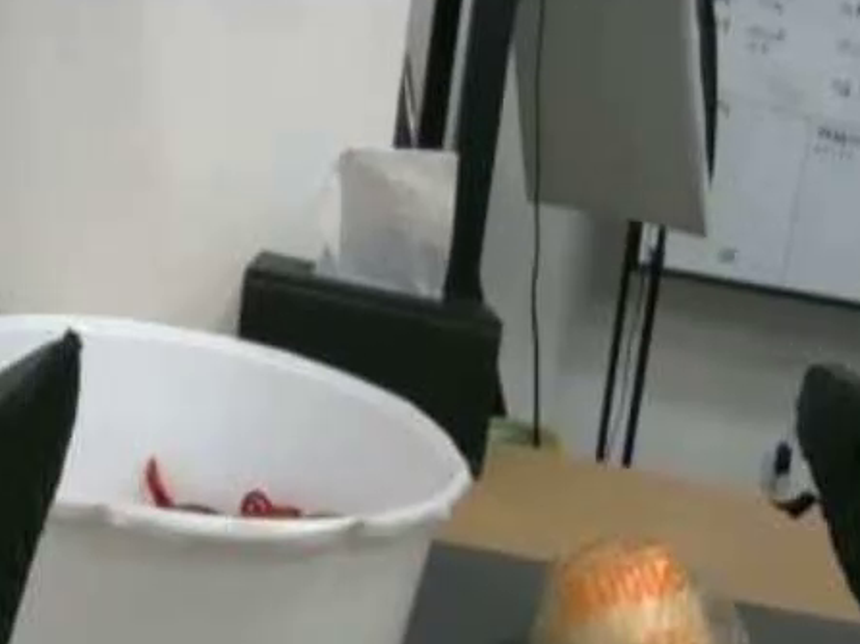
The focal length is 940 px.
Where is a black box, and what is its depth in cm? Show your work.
Pixel: (425, 349)
Edge pixels: (257, 259), (496, 397)
Span in the image = sqrt((496 - 257)^2 + (397 - 259)^2) = 276 px
Real span ≈ 20.3 cm
Depth = focal length * real span / span in the image = 940 * 20.3 / 276 = 69.1 cm
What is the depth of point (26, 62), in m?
0.807
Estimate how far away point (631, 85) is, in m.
1.852
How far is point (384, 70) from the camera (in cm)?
81.4
